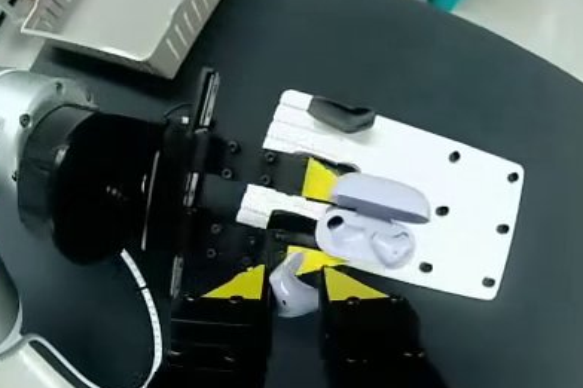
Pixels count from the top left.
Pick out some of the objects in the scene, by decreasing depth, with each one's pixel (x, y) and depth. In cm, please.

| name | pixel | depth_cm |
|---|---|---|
| black plastic part | [347, 119] | 30.1 |
| white board with holes | [473, 195] | 29.7 |
| black plastic part | [84, 182] | 10.0 |

